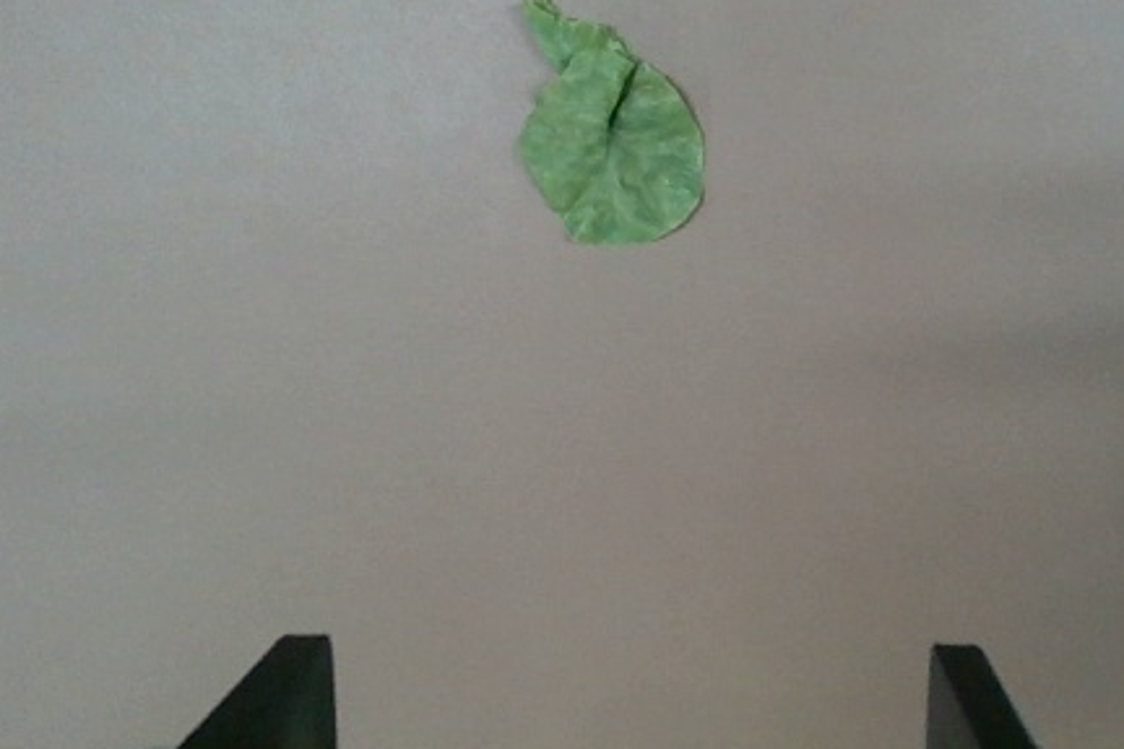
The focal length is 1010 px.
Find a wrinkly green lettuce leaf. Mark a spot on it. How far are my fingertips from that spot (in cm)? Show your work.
Where the fingertips would meet: pixel (634, 693), depth ≈ 16.4 cm
Wrinkly green lettuce leaf: pixel (612, 144), depth ≈ 58.1 cm
Forward = object depth - fingertip depth = 58.1 - 16.4 = 41.7 cm
Right of the fingertips ≈ -3.9 cm
Down from the fingertips ≈ -15.9 cm
Distance = √(forward² + right² + down²) = √(41.7² + (-3.9)² + (-15.9)²) = 44.8 cm
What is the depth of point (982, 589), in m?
0.64
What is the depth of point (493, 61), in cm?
57.7
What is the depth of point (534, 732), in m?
0.66
